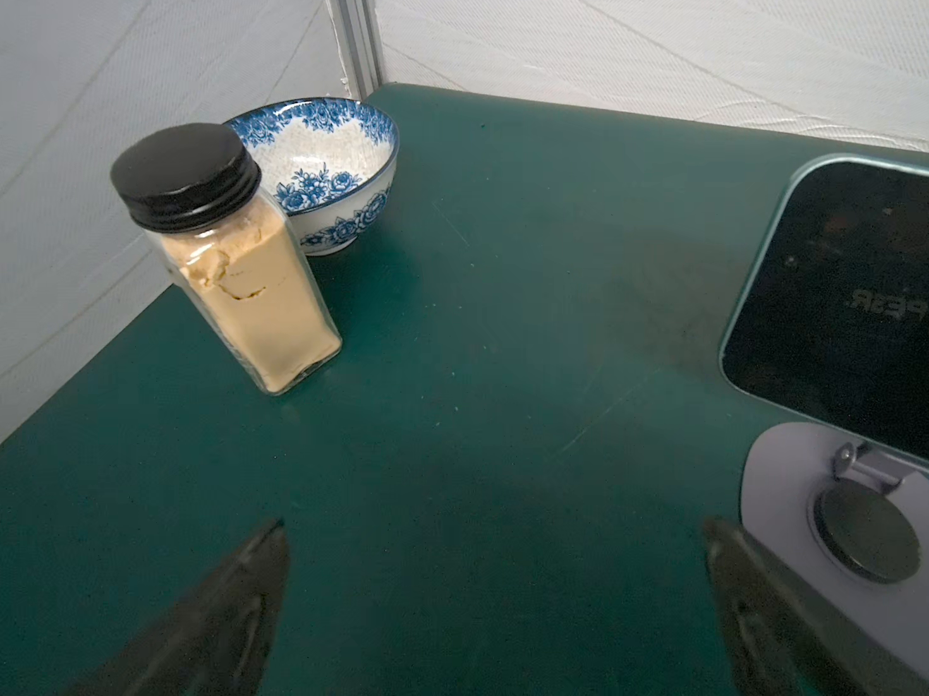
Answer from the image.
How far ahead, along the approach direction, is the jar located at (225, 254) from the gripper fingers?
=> Looking down the gripper's axis, the fingertips are behind the jar located at (225, 254) by 8.6 cm.
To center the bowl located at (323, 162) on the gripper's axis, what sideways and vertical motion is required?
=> The in-plane displacement from the gripper axis to the bowl located at (323, 162) amounts to 11.7 cm to the left and 3.5 cm up.
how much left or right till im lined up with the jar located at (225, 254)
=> Centering the tool tip on the jar located at (225, 254) calls for a sideways translation of 9.7 cm to the left.
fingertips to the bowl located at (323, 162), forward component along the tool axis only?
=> Projected onto the approach axis, the distance from the fingertips to the bowl located at (323, 162) comes to 24.9 cm.
